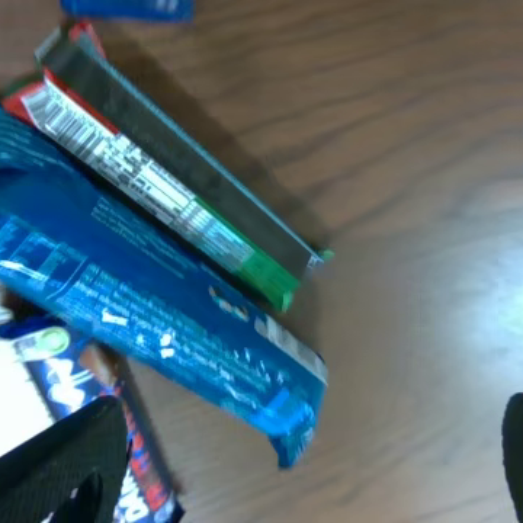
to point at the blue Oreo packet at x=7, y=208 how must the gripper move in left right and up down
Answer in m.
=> 0.089 to the left, 0.027 up
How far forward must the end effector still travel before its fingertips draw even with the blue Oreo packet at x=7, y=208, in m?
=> 0.060
